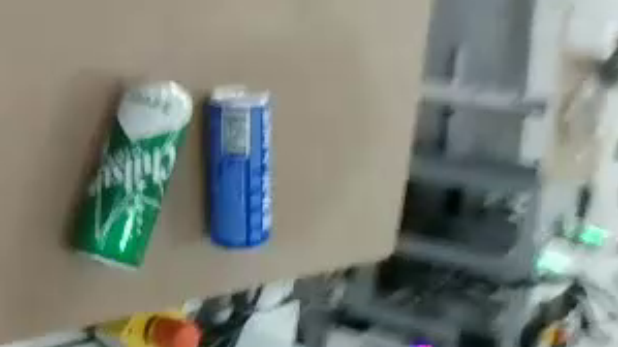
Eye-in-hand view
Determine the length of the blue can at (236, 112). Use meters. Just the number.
0.134
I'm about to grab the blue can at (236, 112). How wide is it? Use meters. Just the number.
0.052
